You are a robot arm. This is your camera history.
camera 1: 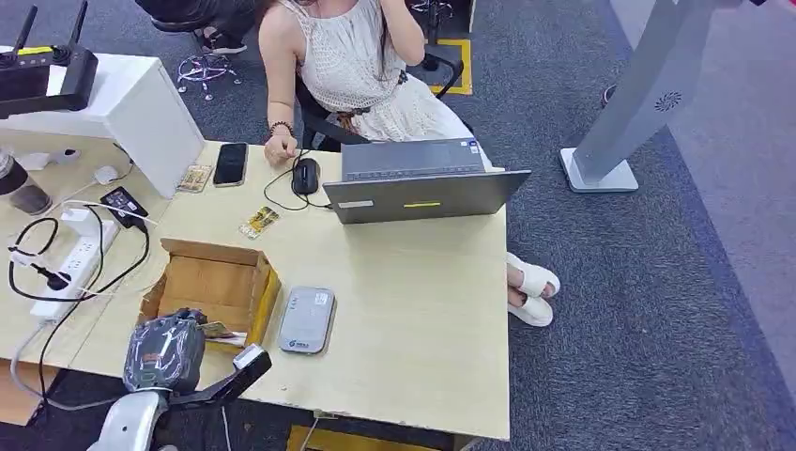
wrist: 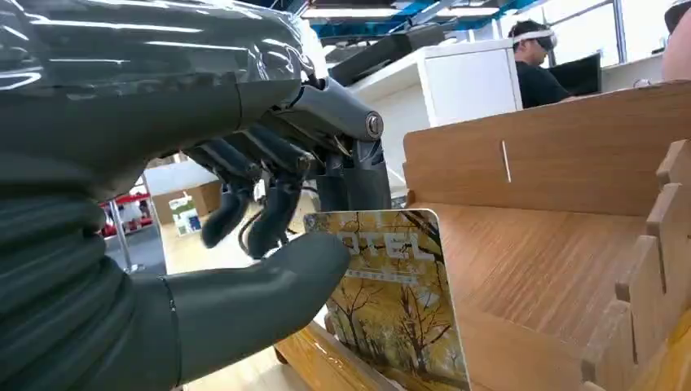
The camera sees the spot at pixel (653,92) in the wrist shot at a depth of 14.8 centimeters.
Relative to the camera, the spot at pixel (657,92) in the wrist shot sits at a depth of 14.7 centimeters.
